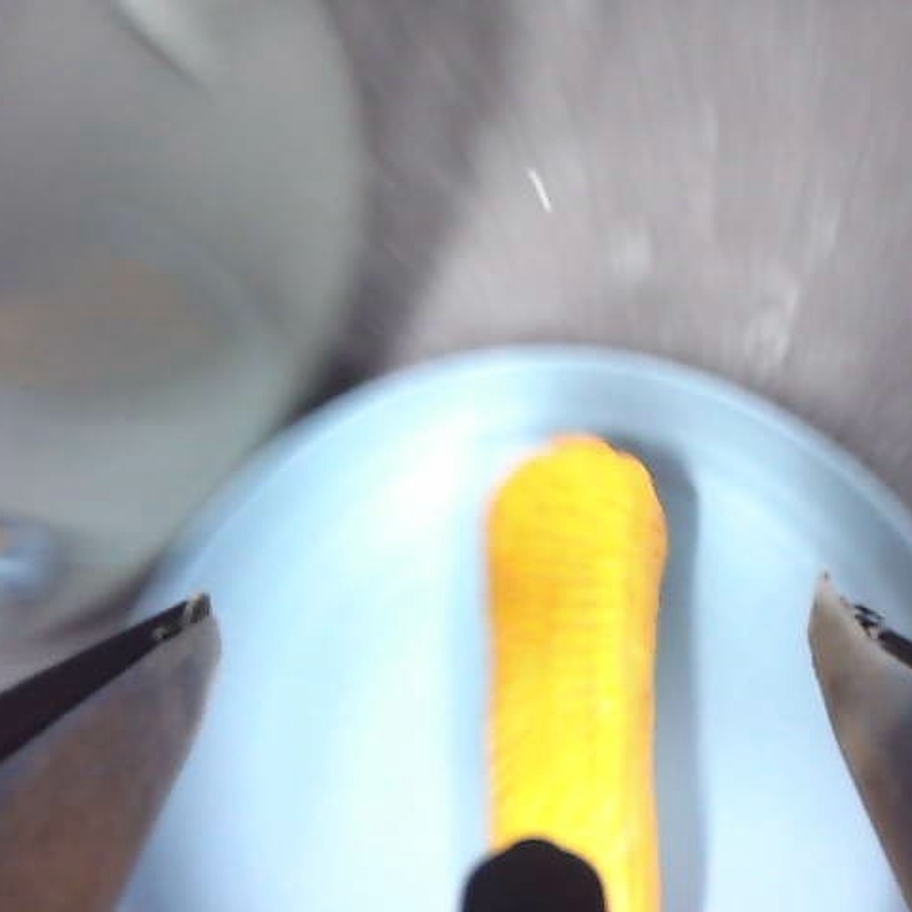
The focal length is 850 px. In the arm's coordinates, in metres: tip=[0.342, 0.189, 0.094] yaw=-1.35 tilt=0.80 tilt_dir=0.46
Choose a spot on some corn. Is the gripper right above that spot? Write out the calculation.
Corn: pixel (574, 517)
Where the gripper would land: (566, 663)
Offset right in the image ≈ 0.002 m
Offset up in the image ≈ 0.030 m
Image right, in the arm's axes = (cos(yaw), sin(yaw)) = (cos(-1.35), sin(-1.35)) = (0.219, -0.976)
Image up, in the arm's axes = (-sin(yaw), cos(yaw)) = (0.976, 0.219)
Move = offset right * image right + offset up * image up = 0.002 * (0.219, -0.976) + 0.030 * (0.976, 0.219) = (0.030, 0.005) m
New position = tip + move = (0.342, 0.189) + (0.030, 0.005) = (0.372, 0.194) m
Length of the move = sqrt(0.030^2 + 0.005^2) = 0.030 m
Lined up (within 0.02 m)? 0.030 >= 0.02, so no
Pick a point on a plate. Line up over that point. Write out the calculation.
Plate: pixel (346, 831)
Where the gripper would land: (566, 663)
Offset right in the image ≈ -0.013 m
Offset up in the image ≈ -0.030 m
Image right, in the arm's axes = (cos(yaw), sin(yaw)) = (cos(-1.35), sin(-1.35)) = (0.219, -0.976)
Image up, in the arm's axes = (-sin(yaw), cos(yaw)) = (0.976, 0.219)
Move = offset right * image right + offset up * image up = -0.013 * (0.219, -0.976) + (-0.030) * (0.976, 0.219) = (-0.032, 0.006) m
New position = tip + move = (0.342, 0.189) + (-0.032, 0.006) = (0.310, 0.195) m
Length of the move = sqrt((-0.032)^2 + 0.006^2) = 0.033 m
Lined up to begin with (within 0.02 m)? 0.033 >= 0.02, so no
